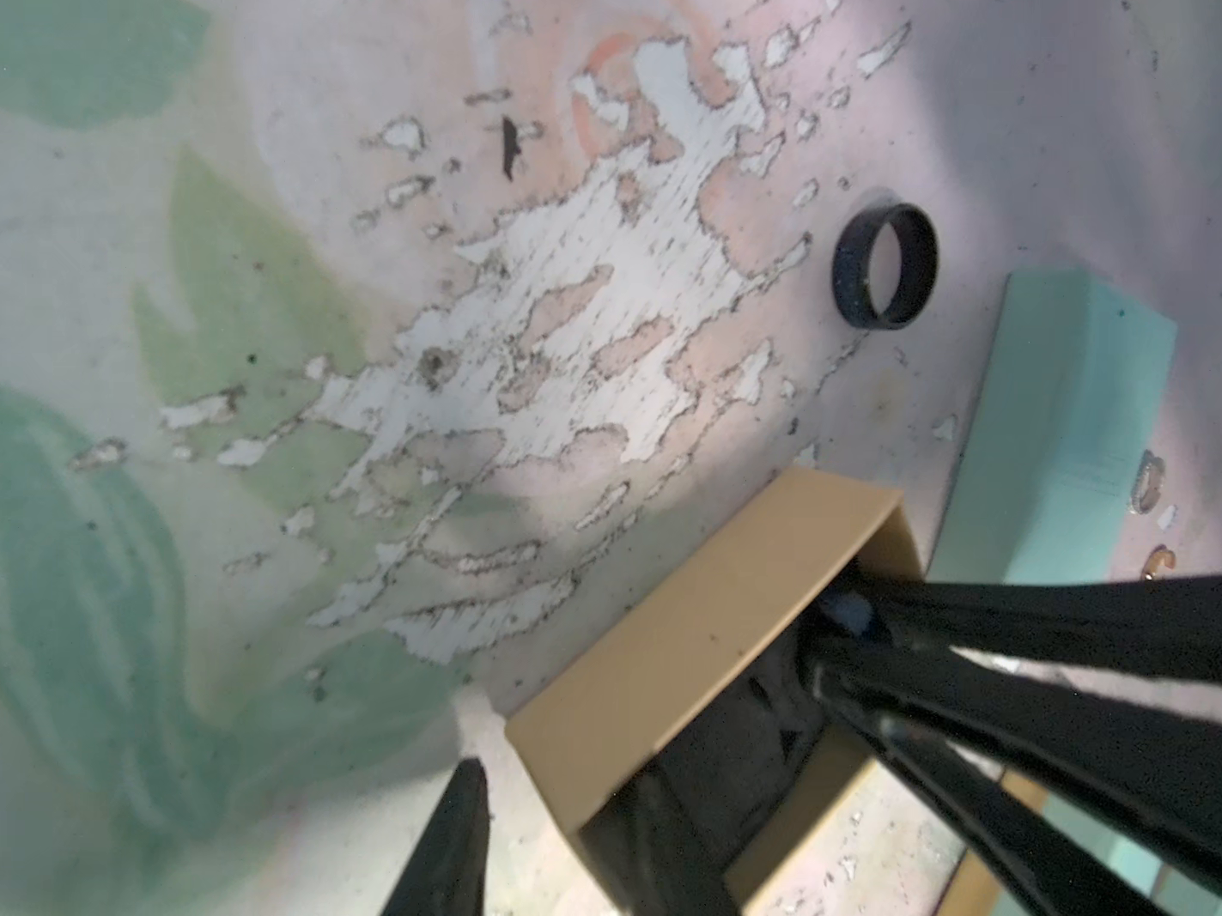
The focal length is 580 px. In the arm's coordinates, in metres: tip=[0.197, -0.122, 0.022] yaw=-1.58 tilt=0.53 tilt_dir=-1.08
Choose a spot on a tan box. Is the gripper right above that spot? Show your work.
Tan box: at (617, 713)
Spot straight below the gripper: (556, 765)
Error right in the image: about 0.009 m
Error up in the image: about 0.009 m
Image right, in the arm's axes = (cos(yaw), sin(yaw)) = (cos(-1.58), sin(-1.58)) = (-0.009, -1.000)
Image up, in the arm's axes = (-sin(yaw), cos(yaw)) = (1.000, -0.009)
Move = error right * image right + error up * image up = 0.009 * (-0.009, -1.000) + 0.009 * (1.000, -0.009) = (0.009, -0.009) m
New position = tip + move = (0.197, -0.122) + (0.009, -0.009) = (0.206, -0.131) m
Length of the move = sqrt(0.009^2 + (-0.009)^2) = 0.013 m
Lined up (within 0.02 m)? 0.013 < 0.02, so yes
